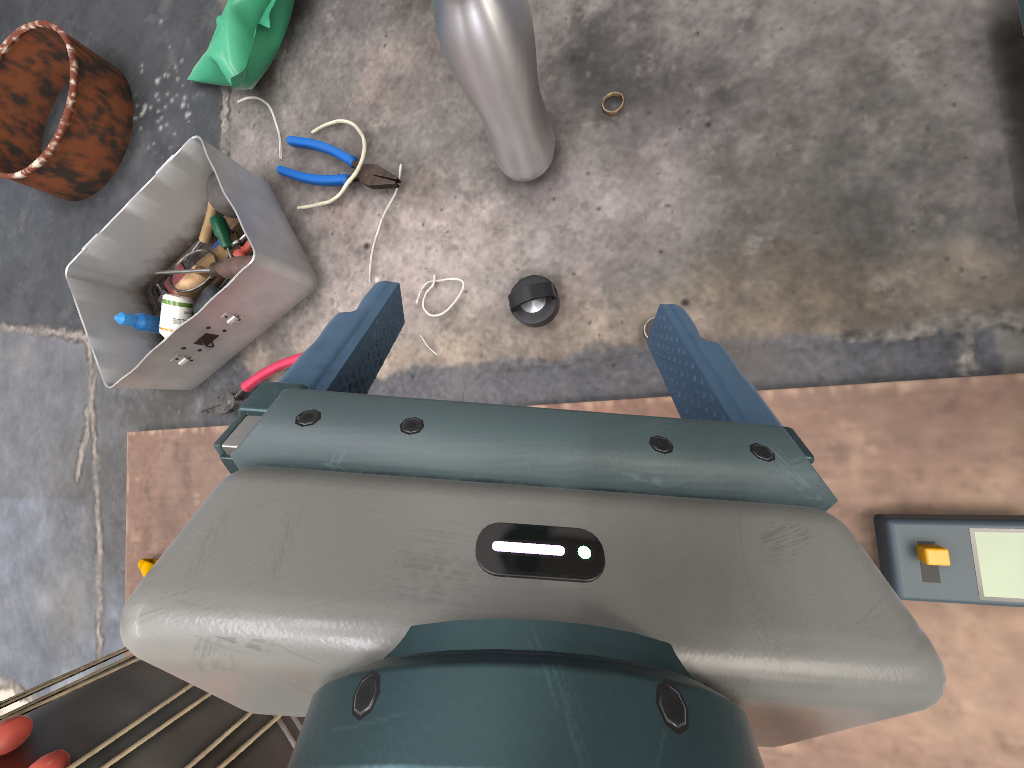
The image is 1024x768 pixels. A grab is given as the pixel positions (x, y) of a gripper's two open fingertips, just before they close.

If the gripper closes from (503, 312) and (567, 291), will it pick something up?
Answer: Yes

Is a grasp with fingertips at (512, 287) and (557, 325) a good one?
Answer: Yes

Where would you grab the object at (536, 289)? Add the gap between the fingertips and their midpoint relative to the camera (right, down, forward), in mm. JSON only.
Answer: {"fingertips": [[516, 328], [555, 279]], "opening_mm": 73, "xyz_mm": [28, -95, 428]}

